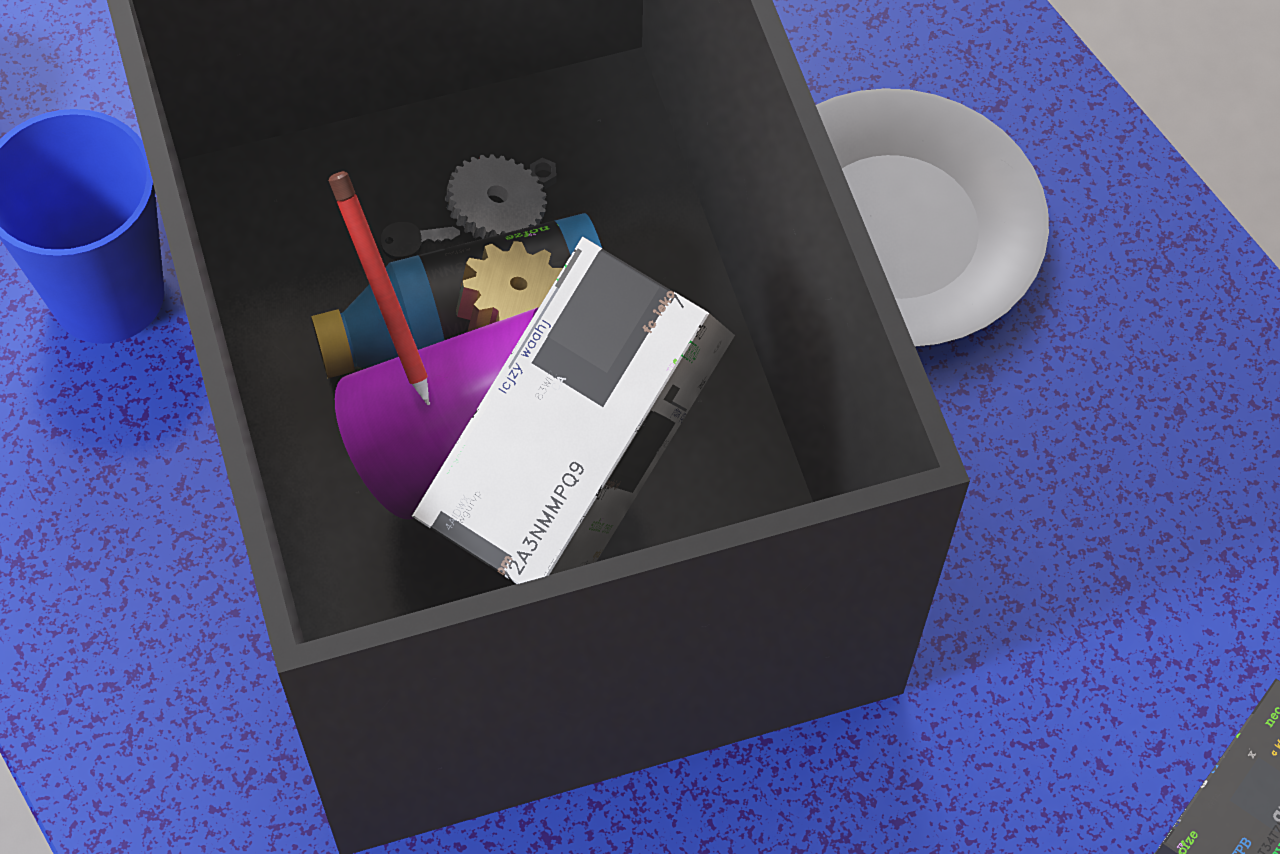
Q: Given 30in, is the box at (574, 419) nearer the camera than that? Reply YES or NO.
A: NO
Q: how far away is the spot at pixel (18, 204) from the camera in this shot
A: Around 43.4in.
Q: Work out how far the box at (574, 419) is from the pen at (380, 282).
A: That's roughly 4.7in.
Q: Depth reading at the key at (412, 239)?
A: 45.9in from the camera.
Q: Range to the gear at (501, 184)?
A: Depth: 46.0in.
